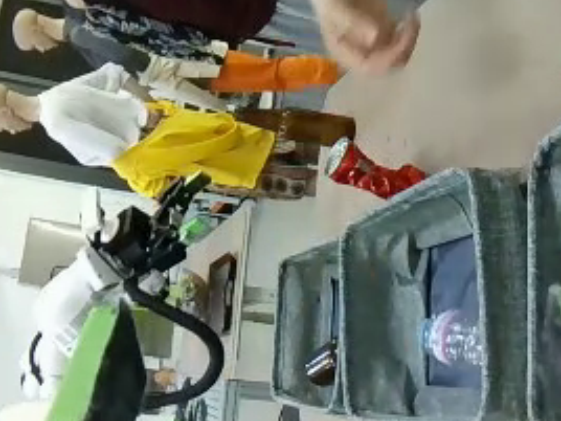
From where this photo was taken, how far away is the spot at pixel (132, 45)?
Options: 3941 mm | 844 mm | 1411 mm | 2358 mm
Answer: 2358 mm
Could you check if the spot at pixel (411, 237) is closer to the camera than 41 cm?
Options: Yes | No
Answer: No
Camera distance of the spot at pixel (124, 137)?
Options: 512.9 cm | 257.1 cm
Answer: 257.1 cm
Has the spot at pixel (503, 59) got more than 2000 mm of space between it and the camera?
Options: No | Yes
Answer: No
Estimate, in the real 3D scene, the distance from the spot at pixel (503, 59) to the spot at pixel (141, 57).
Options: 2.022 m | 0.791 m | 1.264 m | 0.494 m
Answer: 2.022 m
